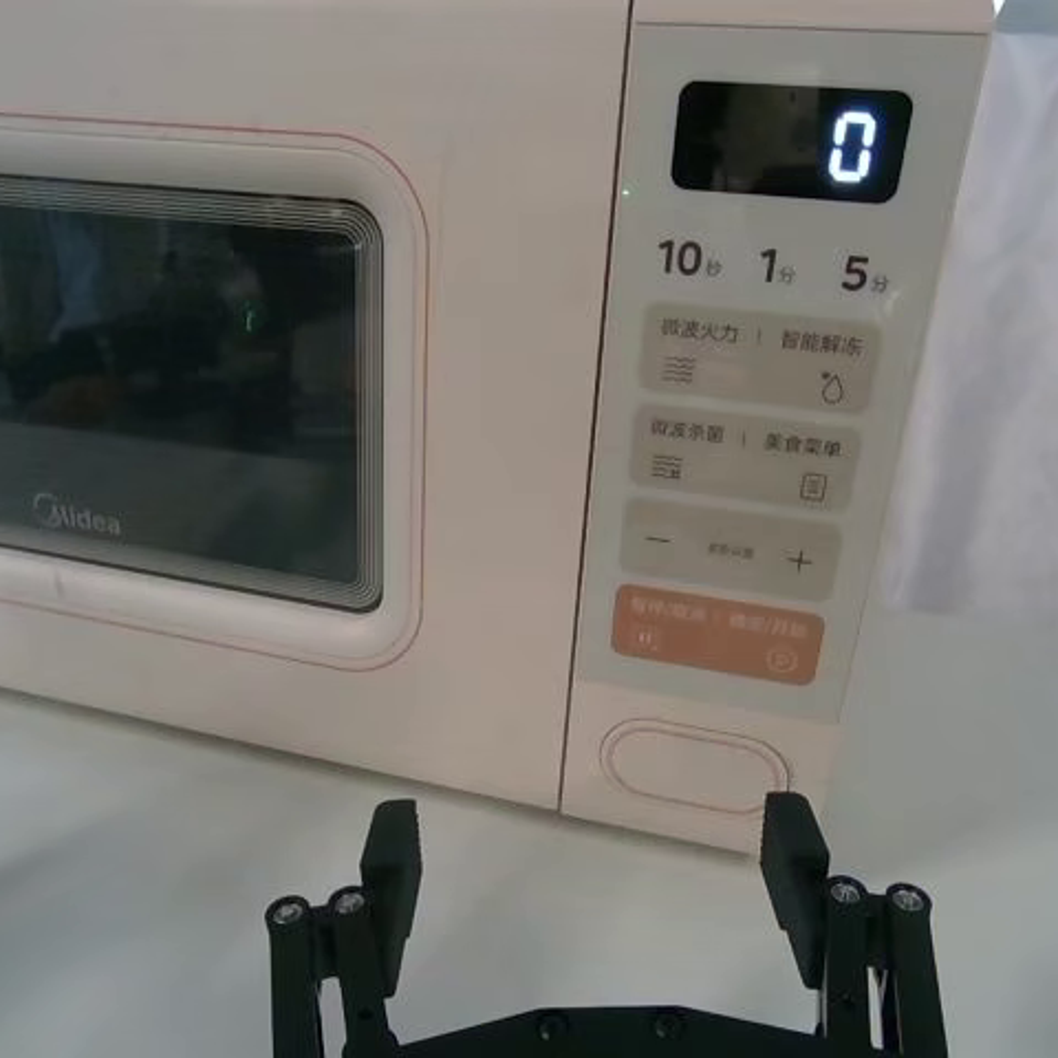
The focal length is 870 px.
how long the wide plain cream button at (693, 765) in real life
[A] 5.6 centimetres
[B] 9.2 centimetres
A

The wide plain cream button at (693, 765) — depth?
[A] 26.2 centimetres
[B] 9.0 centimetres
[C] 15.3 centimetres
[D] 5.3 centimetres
A

